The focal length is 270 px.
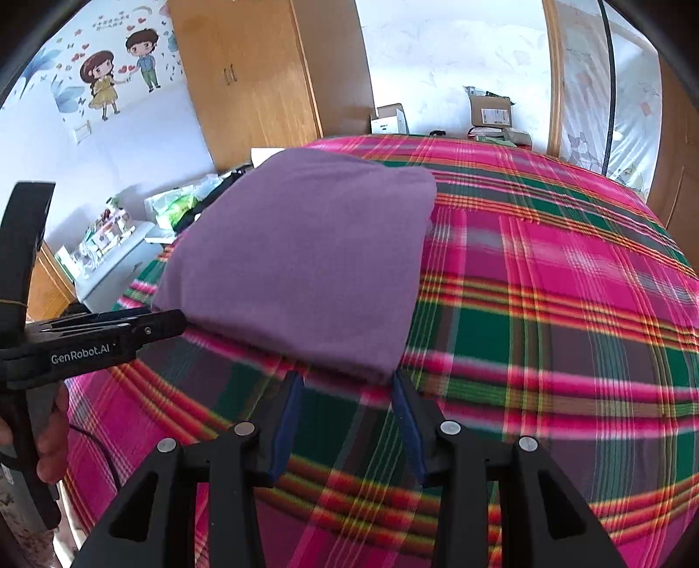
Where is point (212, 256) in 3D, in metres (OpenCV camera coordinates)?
(-0.097, -0.036, 0.174)

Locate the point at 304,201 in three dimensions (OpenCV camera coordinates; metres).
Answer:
(-0.033, -0.082, 0.195)

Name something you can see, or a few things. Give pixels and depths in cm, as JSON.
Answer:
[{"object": "blanket", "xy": [546, 306], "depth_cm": 15.0}]

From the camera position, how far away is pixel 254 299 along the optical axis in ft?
0.485

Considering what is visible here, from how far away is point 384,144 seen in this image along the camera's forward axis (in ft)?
1.415

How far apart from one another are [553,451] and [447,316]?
10.6 centimetres

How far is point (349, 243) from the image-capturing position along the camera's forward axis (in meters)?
0.160

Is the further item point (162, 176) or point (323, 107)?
point (162, 176)

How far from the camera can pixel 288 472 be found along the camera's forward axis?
0.113 metres

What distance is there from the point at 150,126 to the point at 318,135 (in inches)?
37.39

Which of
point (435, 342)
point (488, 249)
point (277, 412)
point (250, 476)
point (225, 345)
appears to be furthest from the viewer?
point (488, 249)

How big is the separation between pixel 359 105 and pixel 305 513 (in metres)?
1.486

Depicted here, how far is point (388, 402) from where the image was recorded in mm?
131

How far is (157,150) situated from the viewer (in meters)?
0.983

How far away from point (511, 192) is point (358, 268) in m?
0.252

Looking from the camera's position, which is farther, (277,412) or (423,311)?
(423,311)

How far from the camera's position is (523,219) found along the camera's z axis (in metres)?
0.219

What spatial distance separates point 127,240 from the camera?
0.750 metres
